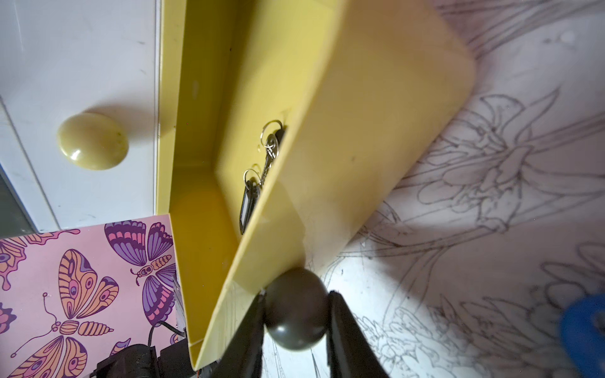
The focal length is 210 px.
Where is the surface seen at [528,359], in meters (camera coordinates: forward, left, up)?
(0.069, -0.075, -0.052)

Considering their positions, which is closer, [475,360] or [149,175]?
[475,360]

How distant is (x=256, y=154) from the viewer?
0.582 ft

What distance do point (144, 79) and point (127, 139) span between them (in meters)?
0.033

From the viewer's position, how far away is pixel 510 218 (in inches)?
2.72

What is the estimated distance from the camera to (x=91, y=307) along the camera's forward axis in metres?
0.565

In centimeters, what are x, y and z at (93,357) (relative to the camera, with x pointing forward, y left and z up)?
(56.5, 54.4, -42.8)

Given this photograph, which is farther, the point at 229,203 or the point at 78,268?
the point at 78,268

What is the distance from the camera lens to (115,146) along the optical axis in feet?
0.377

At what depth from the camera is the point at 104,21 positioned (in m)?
0.094

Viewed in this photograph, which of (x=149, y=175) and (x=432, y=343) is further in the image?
(x=149, y=175)

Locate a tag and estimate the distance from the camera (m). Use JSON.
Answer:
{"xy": [248, 202], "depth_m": 0.185}

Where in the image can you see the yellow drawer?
[360,130]

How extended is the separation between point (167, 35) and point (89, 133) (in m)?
0.061

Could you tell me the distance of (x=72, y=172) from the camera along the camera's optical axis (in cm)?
13.3

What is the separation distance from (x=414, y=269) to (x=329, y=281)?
0.057 m

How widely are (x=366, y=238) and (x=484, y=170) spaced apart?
5.7cm

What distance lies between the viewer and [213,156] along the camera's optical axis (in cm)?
24.7

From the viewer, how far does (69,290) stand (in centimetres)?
53.9
